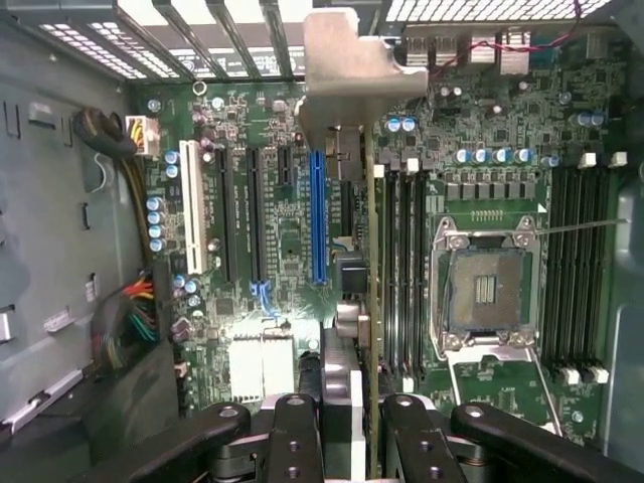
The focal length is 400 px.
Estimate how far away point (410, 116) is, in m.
0.260
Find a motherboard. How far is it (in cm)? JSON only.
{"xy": [493, 161], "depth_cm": 26.4}
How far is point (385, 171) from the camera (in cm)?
25.7
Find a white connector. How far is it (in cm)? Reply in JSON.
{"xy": [188, 148], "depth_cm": 24.8}
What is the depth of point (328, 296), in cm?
27.6
